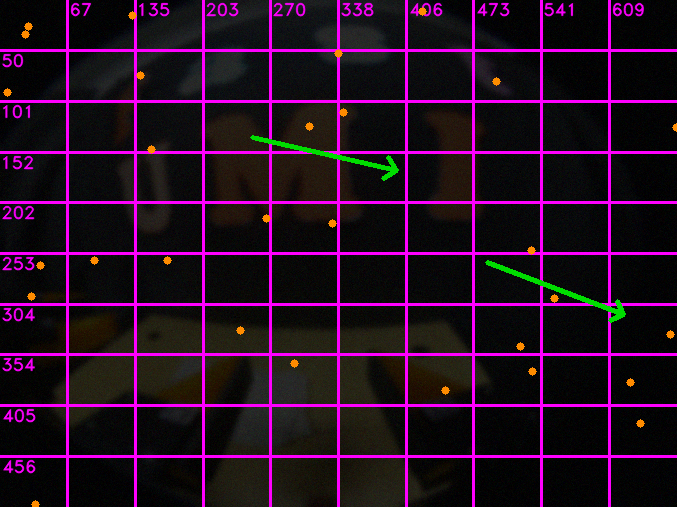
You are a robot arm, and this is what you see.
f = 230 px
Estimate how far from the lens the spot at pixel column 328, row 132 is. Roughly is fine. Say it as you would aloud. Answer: Forty-three centimetres.
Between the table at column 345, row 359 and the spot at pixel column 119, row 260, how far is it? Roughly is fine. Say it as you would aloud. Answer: Eighty-six centimetres.
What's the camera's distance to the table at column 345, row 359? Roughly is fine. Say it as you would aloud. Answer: Fifty-two centimetres.
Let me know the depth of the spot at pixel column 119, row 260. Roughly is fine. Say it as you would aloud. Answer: Fifty-three centimetres.
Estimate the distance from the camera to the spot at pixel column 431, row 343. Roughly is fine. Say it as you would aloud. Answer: Fifty-five centimetres.
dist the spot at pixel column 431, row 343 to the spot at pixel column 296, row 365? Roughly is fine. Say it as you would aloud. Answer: Thirty-seven centimetres.
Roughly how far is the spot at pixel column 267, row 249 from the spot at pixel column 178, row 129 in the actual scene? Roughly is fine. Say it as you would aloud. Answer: Forty-seven centimetres.
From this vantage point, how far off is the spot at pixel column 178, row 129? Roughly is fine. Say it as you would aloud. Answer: Forty centimetres.
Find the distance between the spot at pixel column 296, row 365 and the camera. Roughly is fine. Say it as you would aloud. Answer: Forty-nine centimetres.
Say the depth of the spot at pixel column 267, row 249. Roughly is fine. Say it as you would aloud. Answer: Fifty-five centimetres.
